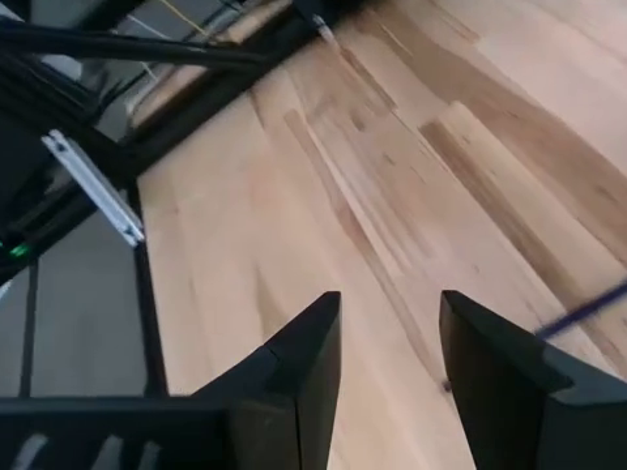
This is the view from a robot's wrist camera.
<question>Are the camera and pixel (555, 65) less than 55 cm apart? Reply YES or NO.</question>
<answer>YES</answer>
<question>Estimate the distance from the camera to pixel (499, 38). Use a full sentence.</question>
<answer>The photo places pixel (499, 38) at a depth of 37.7 cm.</answer>
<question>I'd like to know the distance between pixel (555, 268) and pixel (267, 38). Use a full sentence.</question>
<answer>The actual distance between pixel (555, 268) and pixel (267, 38) is close to 44.6 cm.</answer>
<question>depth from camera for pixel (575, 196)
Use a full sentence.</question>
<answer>The distance from the camera to pixel (575, 196) comes out to 28.1 cm.</answer>
